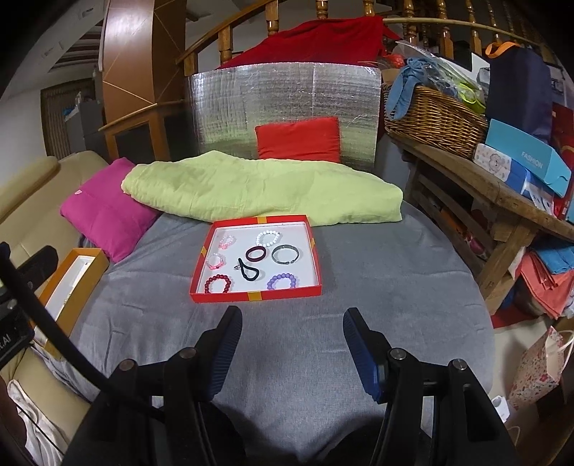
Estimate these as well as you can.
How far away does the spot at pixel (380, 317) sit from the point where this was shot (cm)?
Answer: It's about 38.2 cm away.
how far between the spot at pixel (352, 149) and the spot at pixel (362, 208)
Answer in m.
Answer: roughly 0.600 m
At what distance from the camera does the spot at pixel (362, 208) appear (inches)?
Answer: Roughly 23.6 in from the viewpoint.
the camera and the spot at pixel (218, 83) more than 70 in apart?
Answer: No
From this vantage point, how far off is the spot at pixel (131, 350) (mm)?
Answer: 323 mm or so.
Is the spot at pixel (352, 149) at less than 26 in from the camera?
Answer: No
